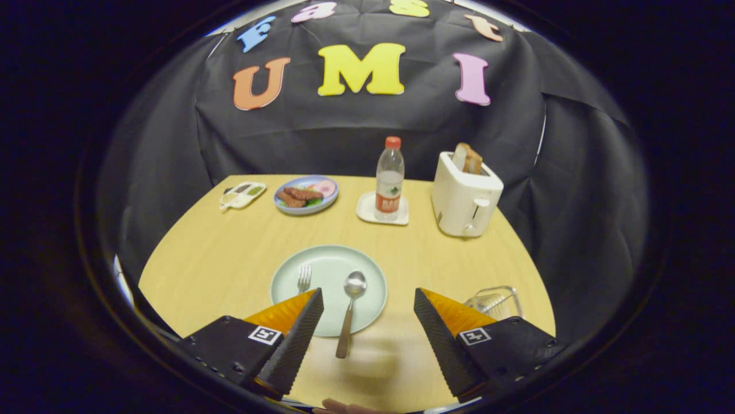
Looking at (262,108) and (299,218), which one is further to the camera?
(262,108)

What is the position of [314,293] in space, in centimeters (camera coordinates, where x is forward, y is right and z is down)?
(12.8, -4.6, 7.4)

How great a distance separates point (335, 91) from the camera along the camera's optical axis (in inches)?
22.76

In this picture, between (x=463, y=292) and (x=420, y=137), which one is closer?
(x=463, y=292)

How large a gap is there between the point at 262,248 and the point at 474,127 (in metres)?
0.88

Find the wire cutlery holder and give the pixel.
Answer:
(497, 299)

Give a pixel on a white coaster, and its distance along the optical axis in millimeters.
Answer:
(367, 212), 495 millimeters

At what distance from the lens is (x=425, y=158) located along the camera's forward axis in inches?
28.56

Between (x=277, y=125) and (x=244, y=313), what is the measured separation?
2.666 ft

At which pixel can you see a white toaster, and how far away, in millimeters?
[465,198], 353 millimeters

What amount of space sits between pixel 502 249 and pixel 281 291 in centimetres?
50.9

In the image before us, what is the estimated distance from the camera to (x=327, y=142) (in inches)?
28.11

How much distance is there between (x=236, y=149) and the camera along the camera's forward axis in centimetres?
71.4

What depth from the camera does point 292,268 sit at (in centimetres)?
32.2

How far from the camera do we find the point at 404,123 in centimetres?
64.6

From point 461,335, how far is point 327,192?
21.71 inches

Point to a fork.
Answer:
(304, 278)

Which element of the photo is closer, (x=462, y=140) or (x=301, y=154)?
(x=462, y=140)

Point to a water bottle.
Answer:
[390, 179]

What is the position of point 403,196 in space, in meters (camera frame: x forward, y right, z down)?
(0.557, 0.094, -0.050)

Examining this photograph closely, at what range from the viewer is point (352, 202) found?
1.774ft

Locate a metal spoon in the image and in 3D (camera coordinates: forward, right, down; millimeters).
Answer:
(351,307), at (266, -36, 182)

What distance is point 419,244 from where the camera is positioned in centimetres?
40.4
